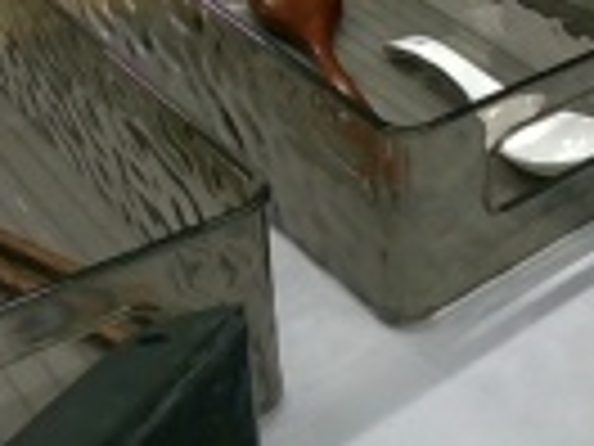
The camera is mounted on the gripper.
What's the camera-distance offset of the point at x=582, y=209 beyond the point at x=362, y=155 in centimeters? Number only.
5.5

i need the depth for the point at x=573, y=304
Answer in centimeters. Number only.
31.6

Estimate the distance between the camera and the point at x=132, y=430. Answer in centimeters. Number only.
7.8

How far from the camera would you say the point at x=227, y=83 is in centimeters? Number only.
33.8

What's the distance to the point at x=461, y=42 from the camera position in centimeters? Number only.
44.8

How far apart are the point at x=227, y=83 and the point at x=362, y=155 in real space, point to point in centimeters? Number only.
7.4

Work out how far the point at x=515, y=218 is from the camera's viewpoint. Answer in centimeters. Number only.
31.2

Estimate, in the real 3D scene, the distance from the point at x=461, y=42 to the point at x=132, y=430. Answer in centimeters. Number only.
39.3

